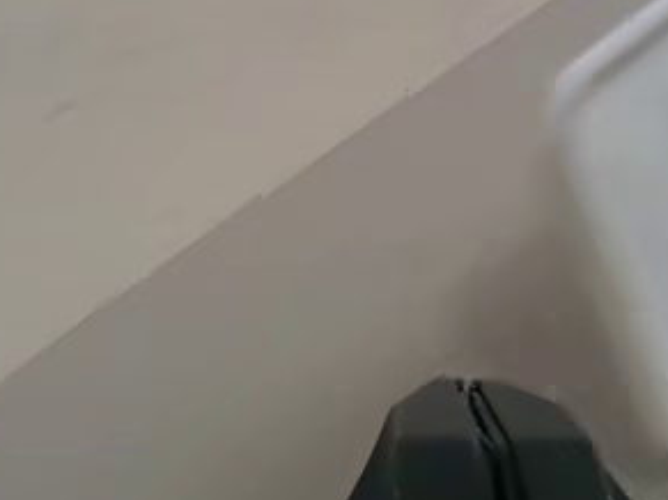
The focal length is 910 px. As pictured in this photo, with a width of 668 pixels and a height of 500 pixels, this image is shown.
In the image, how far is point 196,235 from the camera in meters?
0.299

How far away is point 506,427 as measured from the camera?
0.076 meters

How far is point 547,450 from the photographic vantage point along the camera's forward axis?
0.236 ft

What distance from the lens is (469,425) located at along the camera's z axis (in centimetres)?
7.8

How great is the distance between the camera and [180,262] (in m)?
0.288

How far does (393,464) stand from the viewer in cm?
7.2

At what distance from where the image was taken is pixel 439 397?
8.6 centimetres

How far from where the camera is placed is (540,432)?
0.075m
